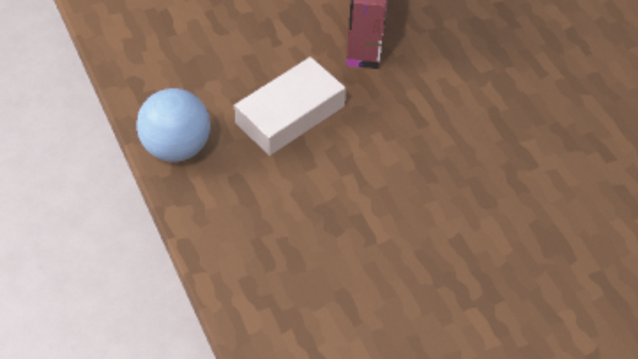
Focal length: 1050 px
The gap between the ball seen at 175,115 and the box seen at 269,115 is 0.028 m.
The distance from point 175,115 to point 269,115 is 0.093 m.
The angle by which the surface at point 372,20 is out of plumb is 0°.
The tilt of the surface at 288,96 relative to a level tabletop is 0°.
